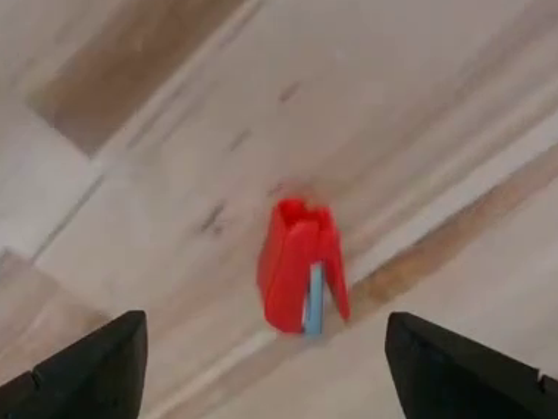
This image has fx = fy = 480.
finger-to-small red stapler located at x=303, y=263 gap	3cm
